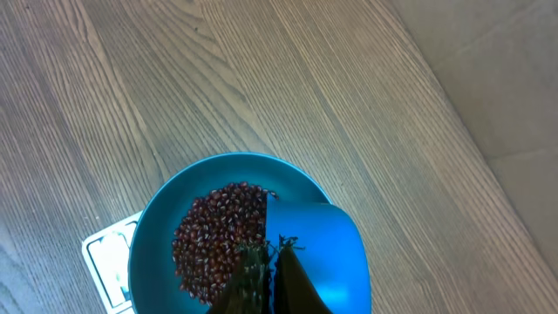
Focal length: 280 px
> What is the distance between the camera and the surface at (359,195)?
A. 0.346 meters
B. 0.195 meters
A
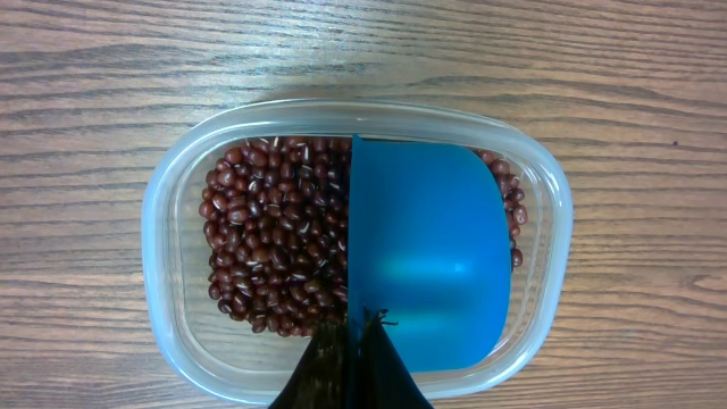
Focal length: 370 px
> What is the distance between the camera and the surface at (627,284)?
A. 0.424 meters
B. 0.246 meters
B
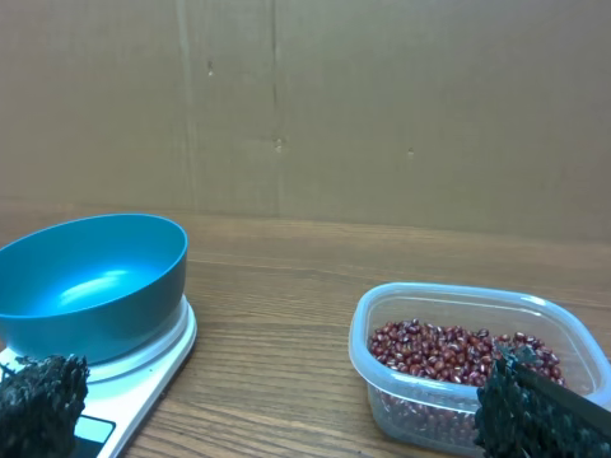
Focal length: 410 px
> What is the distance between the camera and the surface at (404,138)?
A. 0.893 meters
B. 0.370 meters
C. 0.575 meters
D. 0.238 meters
C
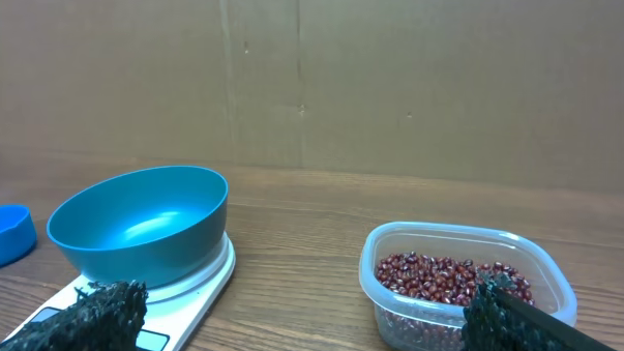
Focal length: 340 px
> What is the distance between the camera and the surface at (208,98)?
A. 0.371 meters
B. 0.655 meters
B
